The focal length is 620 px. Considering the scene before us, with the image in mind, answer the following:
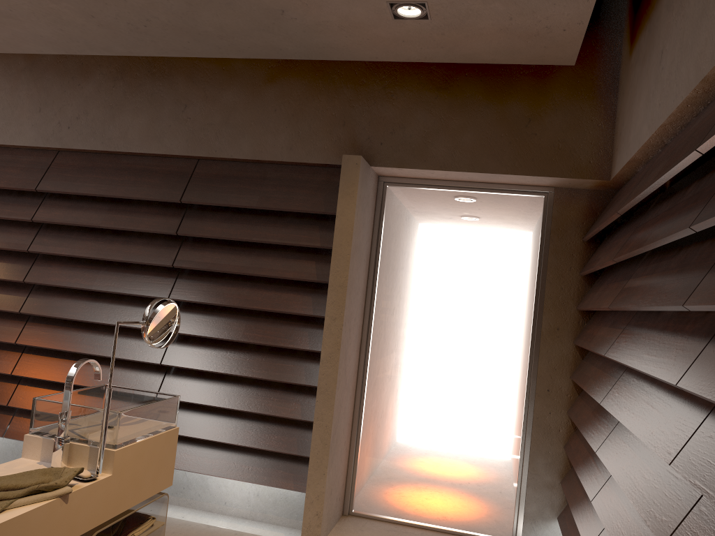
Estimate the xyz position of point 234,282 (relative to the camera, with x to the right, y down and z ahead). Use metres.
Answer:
(-0.71, 0.08, 3.57)

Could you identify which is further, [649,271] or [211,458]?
[211,458]

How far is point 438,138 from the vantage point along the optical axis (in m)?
3.38

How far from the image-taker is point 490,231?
11.7ft

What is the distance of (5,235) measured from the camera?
389 cm

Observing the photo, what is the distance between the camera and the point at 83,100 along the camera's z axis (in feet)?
12.7

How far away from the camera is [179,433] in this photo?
350cm

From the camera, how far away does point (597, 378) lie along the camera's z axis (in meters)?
2.75

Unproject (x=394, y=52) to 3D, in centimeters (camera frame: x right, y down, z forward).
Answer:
(18, -107, 308)

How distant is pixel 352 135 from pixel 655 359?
218cm

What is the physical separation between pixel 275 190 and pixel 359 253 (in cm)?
62

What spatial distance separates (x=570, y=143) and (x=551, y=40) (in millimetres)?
638

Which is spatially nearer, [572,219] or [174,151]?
[572,219]

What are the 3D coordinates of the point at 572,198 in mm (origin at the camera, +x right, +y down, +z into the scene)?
(1194, -386, 3444)

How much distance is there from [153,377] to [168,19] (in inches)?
77.2

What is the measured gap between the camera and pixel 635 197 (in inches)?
85.1

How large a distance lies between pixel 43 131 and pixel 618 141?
339 cm

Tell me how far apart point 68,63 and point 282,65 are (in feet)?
4.68

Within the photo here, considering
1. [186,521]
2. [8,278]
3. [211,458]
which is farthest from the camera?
[8,278]

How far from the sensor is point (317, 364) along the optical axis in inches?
135

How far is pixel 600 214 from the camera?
3407mm

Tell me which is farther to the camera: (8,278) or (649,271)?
(8,278)

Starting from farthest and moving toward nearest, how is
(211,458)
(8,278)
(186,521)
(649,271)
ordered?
1. (8,278)
2. (211,458)
3. (186,521)
4. (649,271)
